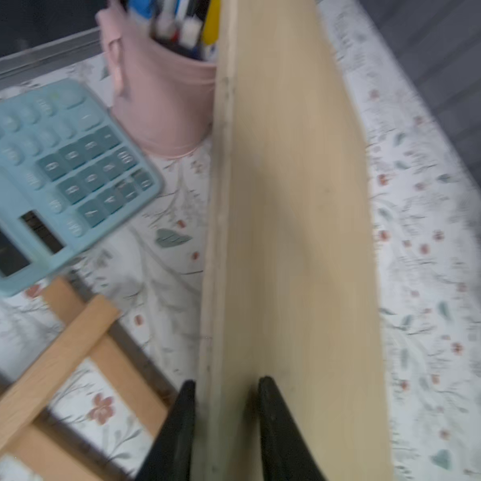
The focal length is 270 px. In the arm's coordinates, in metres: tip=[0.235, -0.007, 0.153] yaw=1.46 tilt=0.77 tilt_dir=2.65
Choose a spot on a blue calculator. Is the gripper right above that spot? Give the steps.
Blue calculator: at (8, 183)
Spot straight below the gripper: (225, 392)
Error right in the image ≈ -0.119 m
Error up in the image ≈ 0.108 m
Image right, in the arm's axes = (cos(yaw), sin(yaw)) = (cos(1.46), sin(1.46)) = (0.111, 0.994)
Image up, in the arm's axes = (-sin(yaw), cos(yaw)) = (-0.994, 0.111)
Move = error right · image right + error up · image up = -0.119 · (0.111, 0.994) + 0.108 · (-0.994, 0.111) = (-0.121, -0.106) m
Target = tip + move = (0.235, -0.007) + (-0.121, -0.106) = (0.114, -0.113) m
Distance to move = √((-0.121)² + (-0.106)²) = 0.161 m
Lined up (within 0.02 m)? 0.161 ≥ 0.02, so no
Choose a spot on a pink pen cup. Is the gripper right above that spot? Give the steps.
Pink pen cup: at (162, 105)
Spot straight below the gripper: (225, 392)
Error right in the image ≈ -0.021 m
Error up in the image ≈ 0.160 m
Image right, in the arm's axes = (cos(yaw), sin(yaw)) = (cos(1.46), sin(1.46)) = (0.111, 0.994)
Image up, in the arm's axes = (-sin(yaw), cos(yaw)) = (-0.994, 0.111)
Move = error right · image right + error up · image up = -0.021 · (0.111, 0.994) + 0.160 · (-0.994, 0.111) = (-0.161, -0.003) m
Target = tip + move = (0.235, -0.007) + (-0.161, -0.003) = (0.074, -0.010) m
Distance to move = √((-0.161)² + (-0.003)²) = 0.161 m
Lined up (within 0.02 m)? 0.161 ≥ 0.02, so no
